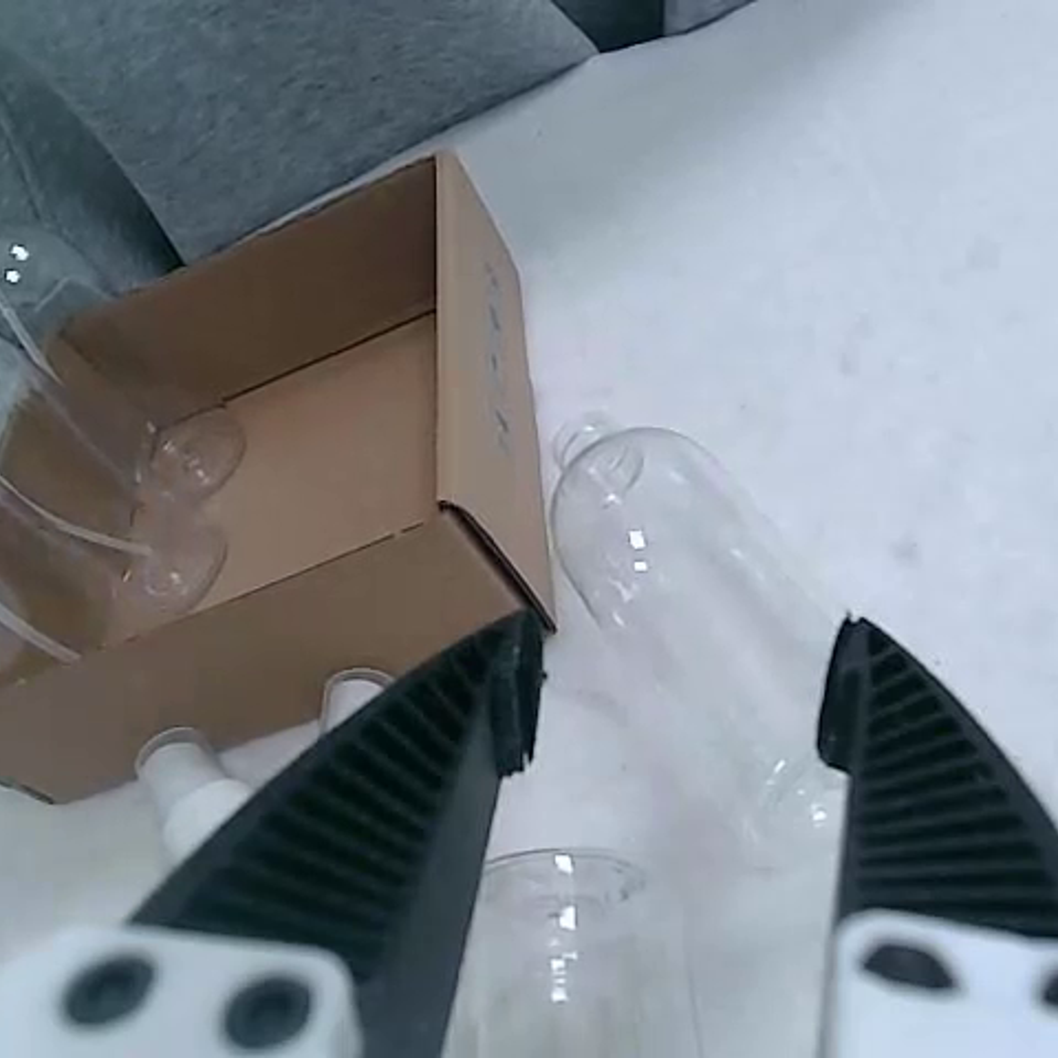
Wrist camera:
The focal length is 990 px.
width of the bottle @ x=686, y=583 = 4.7 centimetres
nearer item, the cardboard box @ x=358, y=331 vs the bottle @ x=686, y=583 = the bottle
